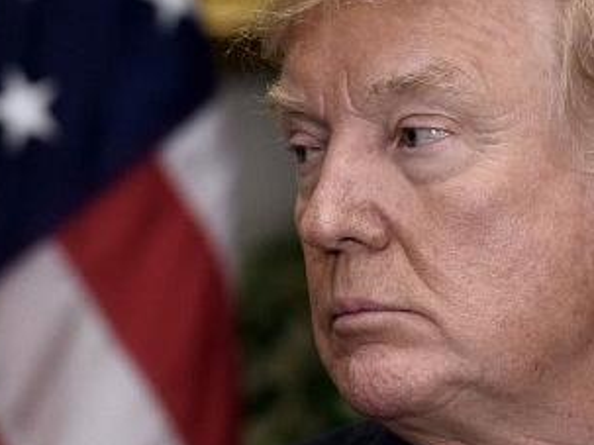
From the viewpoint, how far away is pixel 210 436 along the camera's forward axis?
7.44 m

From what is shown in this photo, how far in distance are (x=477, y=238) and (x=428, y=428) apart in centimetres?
27

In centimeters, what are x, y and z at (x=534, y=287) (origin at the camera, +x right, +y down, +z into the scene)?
(23, 6, 449)

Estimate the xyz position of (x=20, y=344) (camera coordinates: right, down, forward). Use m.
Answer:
(-0.44, 0.19, 7.28)

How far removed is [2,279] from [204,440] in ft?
1.45

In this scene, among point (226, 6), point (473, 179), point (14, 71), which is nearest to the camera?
point (473, 179)

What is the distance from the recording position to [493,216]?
175 inches

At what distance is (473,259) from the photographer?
4451mm

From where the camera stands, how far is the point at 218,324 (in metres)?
7.45

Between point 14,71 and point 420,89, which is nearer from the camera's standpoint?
point 420,89

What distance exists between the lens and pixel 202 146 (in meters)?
7.51

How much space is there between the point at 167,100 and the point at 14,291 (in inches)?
16.8

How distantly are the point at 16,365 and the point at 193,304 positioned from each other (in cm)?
33

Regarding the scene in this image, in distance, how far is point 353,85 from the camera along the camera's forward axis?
14.8 ft

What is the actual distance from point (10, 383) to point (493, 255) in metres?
2.88

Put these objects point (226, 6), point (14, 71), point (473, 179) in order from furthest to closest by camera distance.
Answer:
point (226, 6) → point (14, 71) → point (473, 179)

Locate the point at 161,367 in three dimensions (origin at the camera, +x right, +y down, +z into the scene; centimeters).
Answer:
(-22, 23, 736)

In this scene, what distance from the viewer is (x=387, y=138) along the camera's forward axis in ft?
14.8

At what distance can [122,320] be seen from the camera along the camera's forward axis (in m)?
7.39

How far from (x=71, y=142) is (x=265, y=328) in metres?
5.70

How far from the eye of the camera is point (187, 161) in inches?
295

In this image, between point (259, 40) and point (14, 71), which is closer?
point (259, 40)

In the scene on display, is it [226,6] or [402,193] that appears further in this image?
[226,6]
